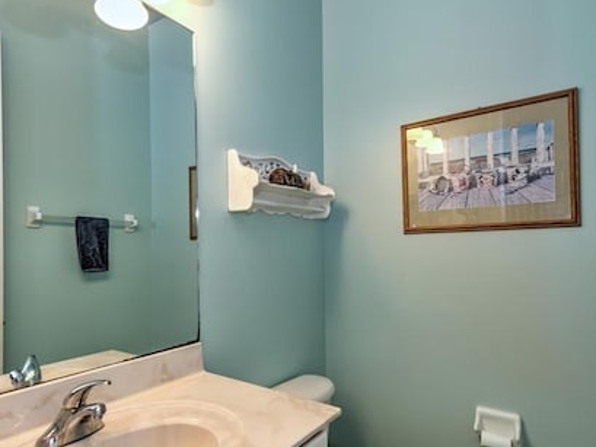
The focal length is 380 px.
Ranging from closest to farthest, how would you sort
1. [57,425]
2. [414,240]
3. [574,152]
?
[57,425], [574,152], [414,240]

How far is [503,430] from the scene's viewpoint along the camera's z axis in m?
1.36

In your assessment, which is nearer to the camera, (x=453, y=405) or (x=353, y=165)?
(x=453, y=405)

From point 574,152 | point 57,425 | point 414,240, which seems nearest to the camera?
point 57,425

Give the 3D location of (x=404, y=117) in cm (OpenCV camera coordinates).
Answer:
(45, -45, 165)

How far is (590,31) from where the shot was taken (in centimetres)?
129

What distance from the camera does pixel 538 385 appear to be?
1.33 meters

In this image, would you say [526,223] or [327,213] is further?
[327,213]

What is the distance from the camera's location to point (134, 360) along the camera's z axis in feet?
3.39

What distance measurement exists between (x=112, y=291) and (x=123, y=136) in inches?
17.9

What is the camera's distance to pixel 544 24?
137 cm

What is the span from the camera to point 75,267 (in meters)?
0.97

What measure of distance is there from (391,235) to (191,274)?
2.88 feet

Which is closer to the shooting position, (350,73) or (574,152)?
(574,152)

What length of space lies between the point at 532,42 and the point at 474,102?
255 millimetres

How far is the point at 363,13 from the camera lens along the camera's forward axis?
5.84 feet

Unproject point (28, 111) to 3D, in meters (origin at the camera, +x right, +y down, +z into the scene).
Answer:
(-0.65, -0.27, 0.91)

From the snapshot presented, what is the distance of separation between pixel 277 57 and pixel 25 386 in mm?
1434

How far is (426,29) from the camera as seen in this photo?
5.30 feet

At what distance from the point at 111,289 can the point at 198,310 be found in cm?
29

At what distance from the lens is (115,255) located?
42.0 inches

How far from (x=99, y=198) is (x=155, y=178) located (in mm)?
189

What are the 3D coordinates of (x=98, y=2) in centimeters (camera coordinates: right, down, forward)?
(-55, -61, 107)
